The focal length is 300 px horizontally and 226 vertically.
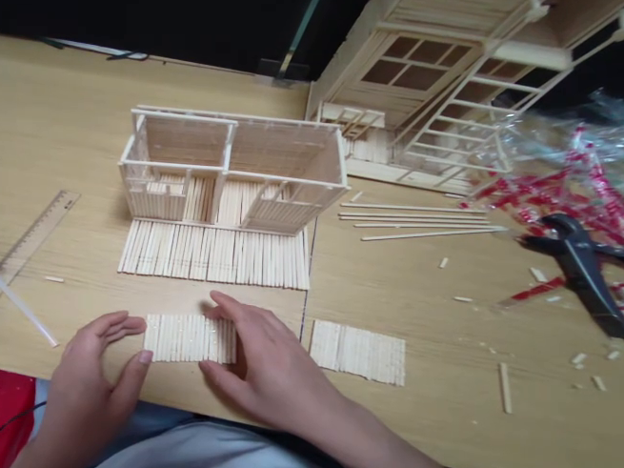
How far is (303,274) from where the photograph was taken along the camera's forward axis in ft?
1.208

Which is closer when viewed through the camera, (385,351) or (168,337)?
(168,337)

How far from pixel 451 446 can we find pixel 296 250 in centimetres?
27.8

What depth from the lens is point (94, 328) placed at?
0.630ft

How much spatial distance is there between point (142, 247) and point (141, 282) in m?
0.053

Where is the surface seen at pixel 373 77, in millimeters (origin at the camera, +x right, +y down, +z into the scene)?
(71, -291, 538)

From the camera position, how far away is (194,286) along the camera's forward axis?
30.9 centimetres

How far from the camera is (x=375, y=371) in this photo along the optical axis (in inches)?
13.40

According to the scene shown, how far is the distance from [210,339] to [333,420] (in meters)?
0.127

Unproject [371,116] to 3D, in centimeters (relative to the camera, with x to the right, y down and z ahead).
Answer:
(6.4, -19.9, 48.3)

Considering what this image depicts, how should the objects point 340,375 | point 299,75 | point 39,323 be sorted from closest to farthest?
point 39,323, point 340,375, point 299,75

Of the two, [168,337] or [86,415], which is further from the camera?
[168,337]

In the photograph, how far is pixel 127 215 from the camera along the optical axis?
0.320 metres

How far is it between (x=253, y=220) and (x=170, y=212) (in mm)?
95

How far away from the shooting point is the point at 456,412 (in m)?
0.359

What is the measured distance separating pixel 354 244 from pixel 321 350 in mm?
171

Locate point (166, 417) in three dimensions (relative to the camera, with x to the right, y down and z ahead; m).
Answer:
(-0.176, 0.328, 0.342)

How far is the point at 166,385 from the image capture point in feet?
0.792

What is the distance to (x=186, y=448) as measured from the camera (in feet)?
0.896

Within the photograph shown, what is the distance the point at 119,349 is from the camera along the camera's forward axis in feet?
0.779

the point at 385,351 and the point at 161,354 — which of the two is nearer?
the point at 161,354

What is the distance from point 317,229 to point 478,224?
0.217 metres

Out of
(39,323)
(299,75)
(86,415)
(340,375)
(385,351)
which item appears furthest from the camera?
(299,75)
